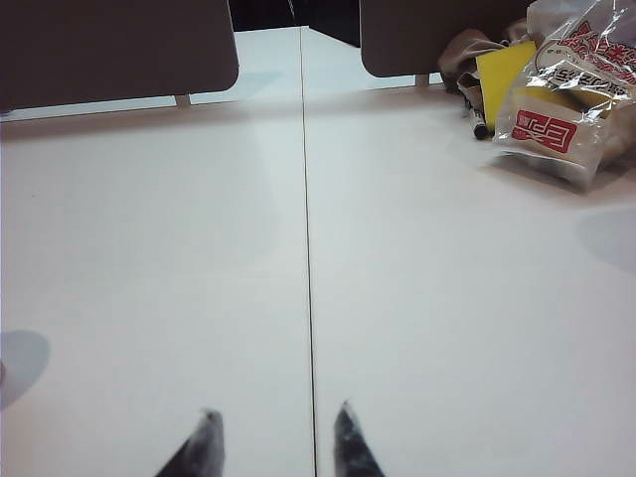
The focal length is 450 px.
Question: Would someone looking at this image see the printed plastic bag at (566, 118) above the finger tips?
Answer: Yes.

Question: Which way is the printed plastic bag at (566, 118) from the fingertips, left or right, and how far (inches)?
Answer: Just about 8.9 inches right.

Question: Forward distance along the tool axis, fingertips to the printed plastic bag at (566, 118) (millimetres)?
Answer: About 359 millimetres, forward only.

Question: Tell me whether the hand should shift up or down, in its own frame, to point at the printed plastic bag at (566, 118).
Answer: Move the gripper down.

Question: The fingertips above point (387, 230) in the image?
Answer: No.

